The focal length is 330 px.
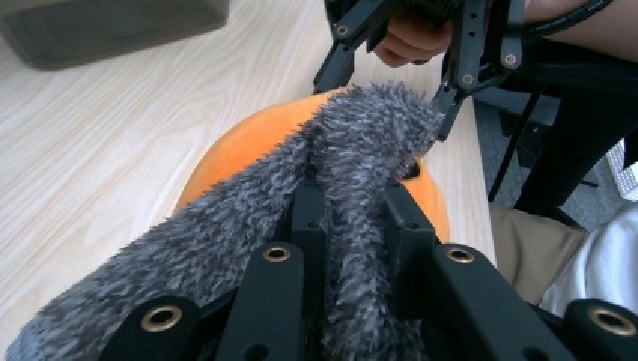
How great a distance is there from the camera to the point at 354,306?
7.1cm

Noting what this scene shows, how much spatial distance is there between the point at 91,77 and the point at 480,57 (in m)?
0.304

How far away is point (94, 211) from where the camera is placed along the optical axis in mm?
203

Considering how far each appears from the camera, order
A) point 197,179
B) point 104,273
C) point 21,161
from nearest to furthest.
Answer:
point 104,273, point 197,179, point 21,161

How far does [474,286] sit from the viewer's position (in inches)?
2.39

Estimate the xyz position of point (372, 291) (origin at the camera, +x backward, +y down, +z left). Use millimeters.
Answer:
(-73, 25, -12)

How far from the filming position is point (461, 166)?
0.891 ft

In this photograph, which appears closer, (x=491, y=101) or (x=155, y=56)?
(x=155, y=56)

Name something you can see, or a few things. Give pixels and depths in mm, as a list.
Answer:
- orange plush (249,151): 117 mm

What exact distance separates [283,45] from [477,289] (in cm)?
34.1

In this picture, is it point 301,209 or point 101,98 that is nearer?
point 301,209

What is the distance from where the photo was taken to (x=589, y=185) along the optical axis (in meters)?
1.239

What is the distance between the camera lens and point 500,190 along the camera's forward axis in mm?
1164

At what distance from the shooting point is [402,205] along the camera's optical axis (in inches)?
3.30

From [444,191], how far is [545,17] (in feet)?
0.576

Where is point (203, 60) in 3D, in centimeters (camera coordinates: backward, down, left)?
(-31.6, -11.6, 11.2)

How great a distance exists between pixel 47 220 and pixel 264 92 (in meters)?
0.185

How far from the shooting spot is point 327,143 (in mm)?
94
